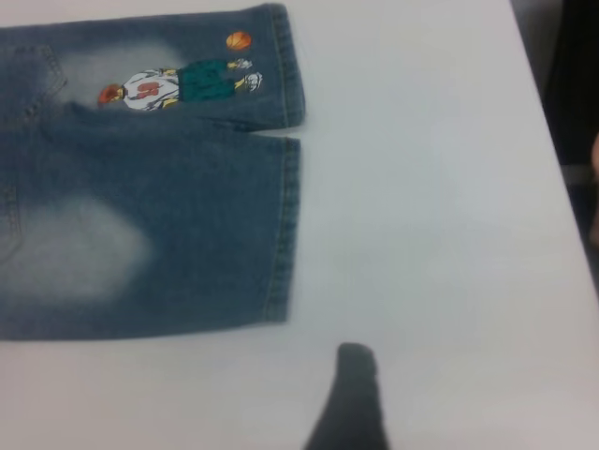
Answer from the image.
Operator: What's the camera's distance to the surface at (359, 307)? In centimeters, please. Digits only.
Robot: 44.4
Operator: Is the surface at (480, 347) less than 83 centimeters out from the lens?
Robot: yes
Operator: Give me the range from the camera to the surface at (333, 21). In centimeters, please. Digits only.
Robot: 63.5
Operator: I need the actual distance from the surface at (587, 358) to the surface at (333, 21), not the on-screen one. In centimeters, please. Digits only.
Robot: 42.8
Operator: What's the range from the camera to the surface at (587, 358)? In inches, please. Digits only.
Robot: 16.1
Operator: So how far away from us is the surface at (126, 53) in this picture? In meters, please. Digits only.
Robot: 0.629
